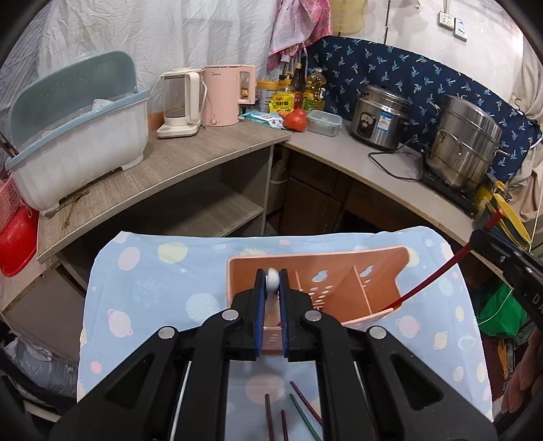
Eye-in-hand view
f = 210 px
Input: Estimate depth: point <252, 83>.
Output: 0.625 meters
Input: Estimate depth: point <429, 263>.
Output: 0.346 meters
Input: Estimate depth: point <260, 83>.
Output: 0.799 meters
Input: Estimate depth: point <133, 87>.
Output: 0.387 meters
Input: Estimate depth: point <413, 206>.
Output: 0.498 meters
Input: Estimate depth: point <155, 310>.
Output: 0.249 meters
